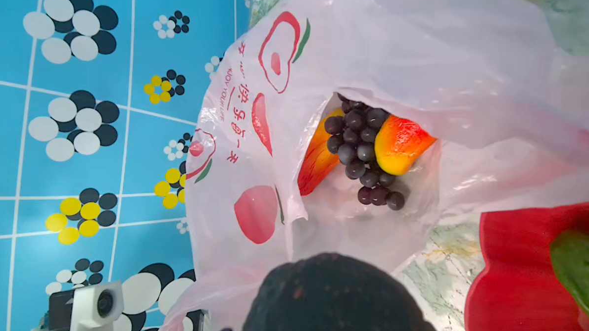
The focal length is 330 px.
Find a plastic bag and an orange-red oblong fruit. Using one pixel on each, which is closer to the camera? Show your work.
Plastic bag: pixel (445, 54), depth ≈ 13.1 cm
Orange-red oblong fruit: pixel (402, 141), depth ≈ 30.3 cm
Comparison: 13.1 < 30.3
Closer to the camera: plastic bag
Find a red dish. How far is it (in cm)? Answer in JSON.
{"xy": [521, 312], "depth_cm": 24.2}
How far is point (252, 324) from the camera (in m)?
0.079
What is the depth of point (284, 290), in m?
0.079
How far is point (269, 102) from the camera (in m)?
0.294
